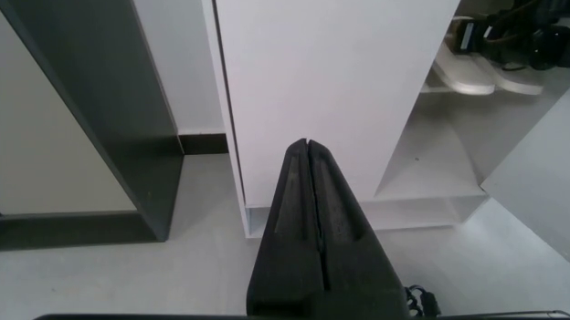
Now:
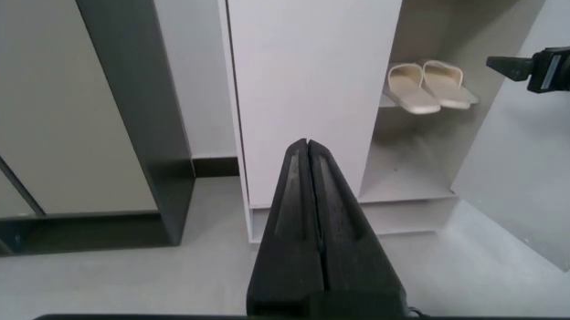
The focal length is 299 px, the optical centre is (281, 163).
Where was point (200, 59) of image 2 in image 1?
[181, 17]
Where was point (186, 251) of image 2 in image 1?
[176, 245]
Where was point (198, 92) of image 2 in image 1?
[181, 58]
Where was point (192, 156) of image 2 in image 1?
[178, 132]
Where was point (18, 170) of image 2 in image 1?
out of view
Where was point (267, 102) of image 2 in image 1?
[267, 93]
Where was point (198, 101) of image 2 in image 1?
[182, 69]
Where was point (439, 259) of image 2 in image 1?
[457, 258]
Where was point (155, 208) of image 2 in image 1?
[134, 207]
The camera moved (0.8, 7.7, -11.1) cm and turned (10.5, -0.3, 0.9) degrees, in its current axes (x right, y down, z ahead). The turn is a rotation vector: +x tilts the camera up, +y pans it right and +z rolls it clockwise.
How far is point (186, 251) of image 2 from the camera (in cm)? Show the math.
Match in image 1: (176, 245)
Lens distortion: small
Without the rotation = (176, 245) rotated by (-10.5, 0.3, -0.9) degrees = (172, 309)
Disparity in y = 309 − 251 = 58 px
Pixels from centre = 309 − 163 = 146 px
Depth = (focal length × move down − pixels from centre × move ahead) ÷ disparity = (299 × 7.7 − 146 × (-11.1)) ÷ 58 = (2302.3 − (-1620.6)) ÷ 58 = 3922.9 ÷ 58 = 67.6 cm
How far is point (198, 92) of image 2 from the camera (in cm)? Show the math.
Match in image 1: (181, 58)
Lens distortion: small
Without the rotation = (181, 58) rotated by (-10.5, 0.3, -0.9) degrees = (186, 118)
Disparity in y = 118 − 92 = 26 px
Pixels from centre = 118 − 163 = -45 px
Depth = (focal length × move down − pixels from centre × move ahead) ÷ disparity = (299 × 7.7 − (-45) × (-11.1)) ÷ 26 = (2302.3 − 499.5) ÷ 26 = 1802.8 ÷ 26 = 69.3 cm
